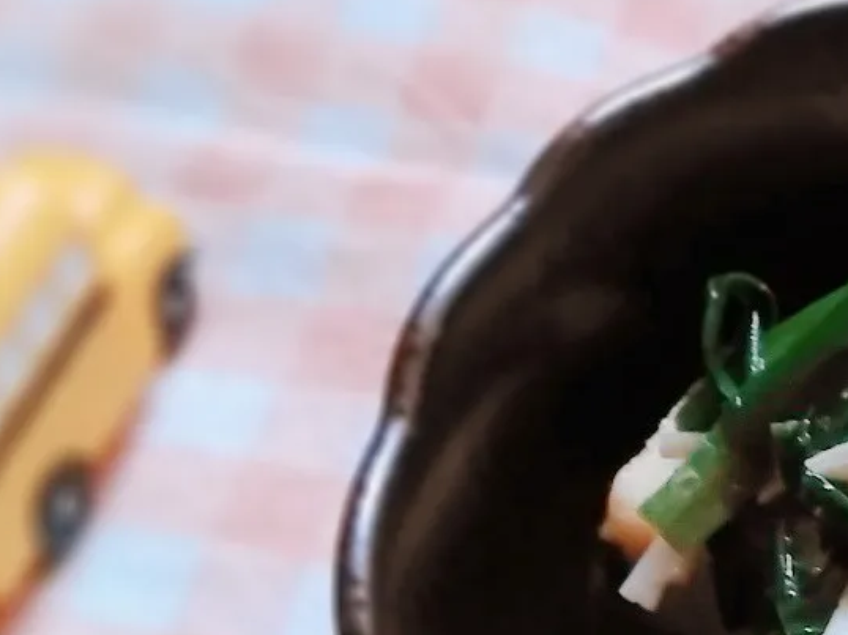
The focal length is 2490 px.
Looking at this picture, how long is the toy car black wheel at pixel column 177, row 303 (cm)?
1.0 centimetres

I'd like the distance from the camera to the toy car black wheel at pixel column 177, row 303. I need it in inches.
9.7 inches

